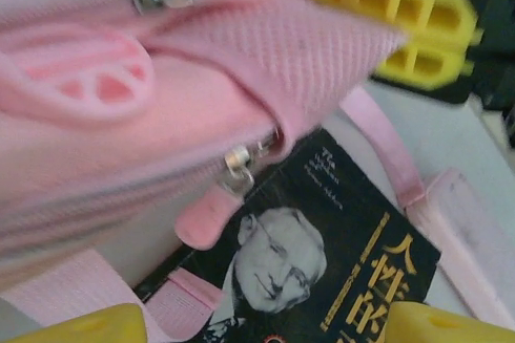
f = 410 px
Q: Which way is the face book located at [290, 308] from the gripper, left or right?
A: right
Q: What's the forward offset of the pink strap located at [385, 144] from the fingertips along the tool axis? (in inches) A rough figure will do. Just the number.
A: 12
Q: quick check: the pink strap located at [385, 144] left or right of the tool tip
A: right
Q: Work out whether, in its camera frame, the gripper shifts up or down to point straight at the backpack located at [81, 140].
A: up
Q: Is the gripper going to be short of the face book located at [290, 308] even after moving 2 in in the direction it points? Return a boolean.
A: True
